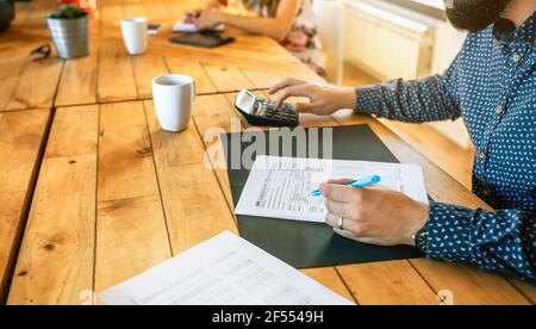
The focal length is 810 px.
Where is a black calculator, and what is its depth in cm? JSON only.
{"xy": [265, 111], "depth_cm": 134.4}
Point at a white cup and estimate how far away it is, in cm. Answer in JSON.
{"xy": [174, 100], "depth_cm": 128.8}
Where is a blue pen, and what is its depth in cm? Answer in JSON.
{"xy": [354, 184], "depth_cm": 103.6}
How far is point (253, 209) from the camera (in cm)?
107.1
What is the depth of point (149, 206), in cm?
107.9
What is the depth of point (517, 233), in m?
0.954
